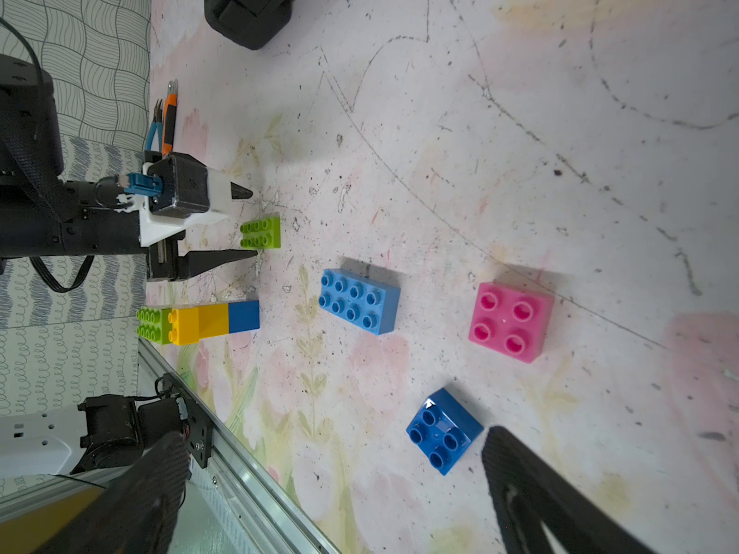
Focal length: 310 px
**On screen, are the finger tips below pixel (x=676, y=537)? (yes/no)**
no

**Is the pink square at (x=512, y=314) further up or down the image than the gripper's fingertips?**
up

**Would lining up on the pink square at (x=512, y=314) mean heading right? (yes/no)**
yes

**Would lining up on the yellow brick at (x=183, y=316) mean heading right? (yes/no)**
no

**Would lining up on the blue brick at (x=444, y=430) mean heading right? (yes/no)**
yes

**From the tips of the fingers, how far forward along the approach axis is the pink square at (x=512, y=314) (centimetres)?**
6.8 cm

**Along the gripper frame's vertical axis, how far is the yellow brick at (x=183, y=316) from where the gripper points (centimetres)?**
down: 7.8 cm

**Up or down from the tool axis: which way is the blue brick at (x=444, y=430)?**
down

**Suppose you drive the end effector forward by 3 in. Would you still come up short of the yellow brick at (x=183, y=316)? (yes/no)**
yes

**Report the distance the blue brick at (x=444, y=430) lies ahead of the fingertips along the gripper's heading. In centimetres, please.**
6.5 cm

